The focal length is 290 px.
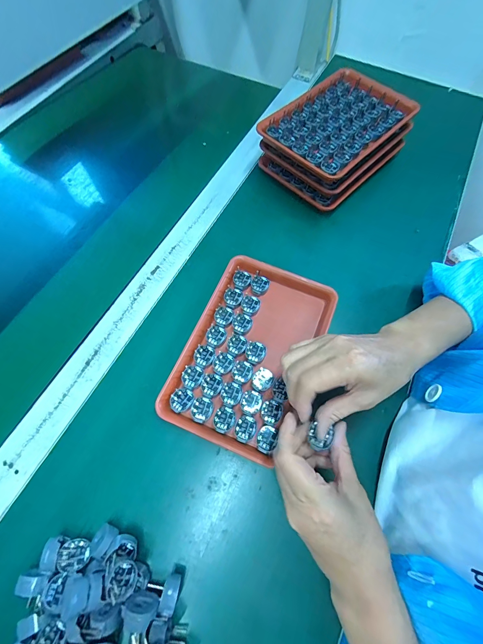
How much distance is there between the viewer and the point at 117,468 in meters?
0.341

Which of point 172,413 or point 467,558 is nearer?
point 467,558

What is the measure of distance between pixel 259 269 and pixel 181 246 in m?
0.126

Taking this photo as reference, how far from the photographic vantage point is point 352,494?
0.813 ft

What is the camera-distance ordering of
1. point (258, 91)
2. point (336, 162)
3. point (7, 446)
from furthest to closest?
point (258, 91), point (336, 162), point (7, 446)

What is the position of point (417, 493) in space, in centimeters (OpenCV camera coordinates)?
(16.3, 15.9, 27.0)

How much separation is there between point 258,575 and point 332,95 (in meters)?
0.667

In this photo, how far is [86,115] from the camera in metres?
0.902

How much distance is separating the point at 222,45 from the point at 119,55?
27.0 centimetres

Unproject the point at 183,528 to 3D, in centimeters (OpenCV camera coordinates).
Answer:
(-6.0, 21.6, 31.0)

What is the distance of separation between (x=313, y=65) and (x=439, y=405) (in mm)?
717

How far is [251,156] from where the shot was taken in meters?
0.510

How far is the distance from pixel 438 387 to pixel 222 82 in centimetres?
85.8

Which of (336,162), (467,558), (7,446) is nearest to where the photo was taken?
(467,558)

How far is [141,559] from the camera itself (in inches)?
11.63

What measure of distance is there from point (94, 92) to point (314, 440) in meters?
1.091

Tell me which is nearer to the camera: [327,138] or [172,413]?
[172,413]

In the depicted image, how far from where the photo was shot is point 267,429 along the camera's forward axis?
1.100 ft

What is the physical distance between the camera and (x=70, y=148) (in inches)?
38.07

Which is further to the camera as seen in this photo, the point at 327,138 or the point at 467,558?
the point at 327,138

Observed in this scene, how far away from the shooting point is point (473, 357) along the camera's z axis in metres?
0.283

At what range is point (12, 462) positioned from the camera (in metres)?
0.328

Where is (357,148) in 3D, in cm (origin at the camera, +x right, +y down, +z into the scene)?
(17.6, -26.1, 43.2)
